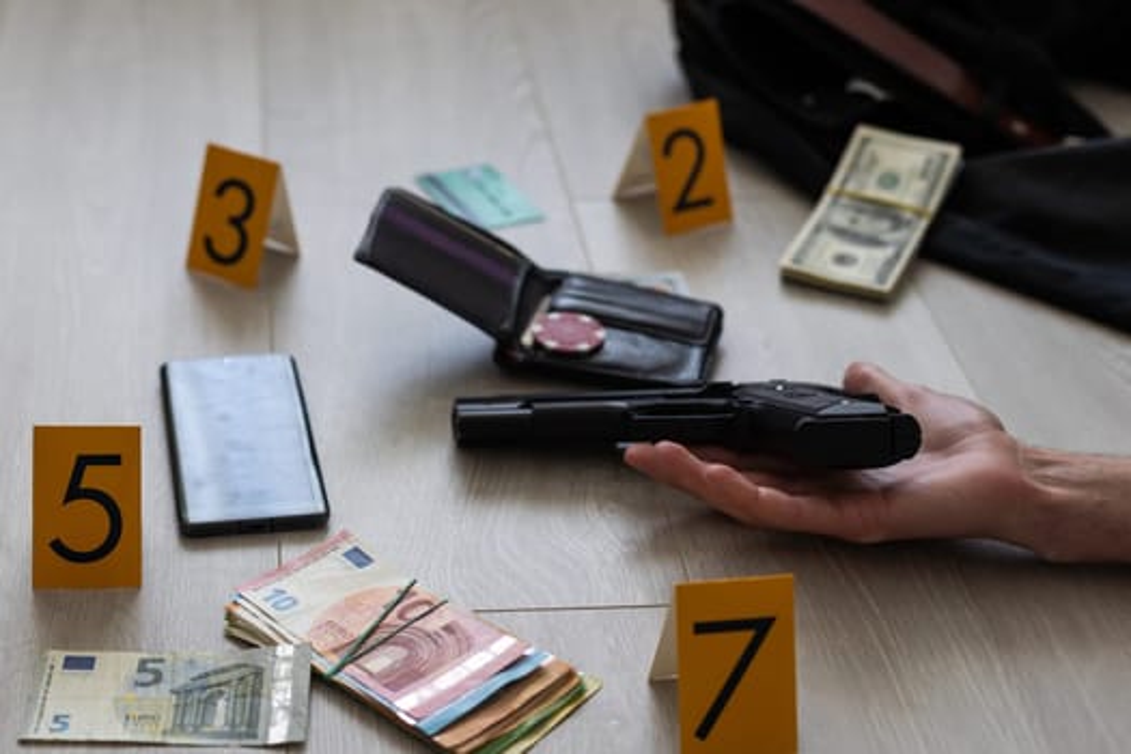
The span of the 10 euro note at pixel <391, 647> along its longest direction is 0.12m.
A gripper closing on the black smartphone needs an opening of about 0.07m.
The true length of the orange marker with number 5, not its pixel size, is 0.07m.
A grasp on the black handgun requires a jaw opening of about 0.03m.
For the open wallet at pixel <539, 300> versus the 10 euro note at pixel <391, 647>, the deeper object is the open wallet.
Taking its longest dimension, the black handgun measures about 0.22m.
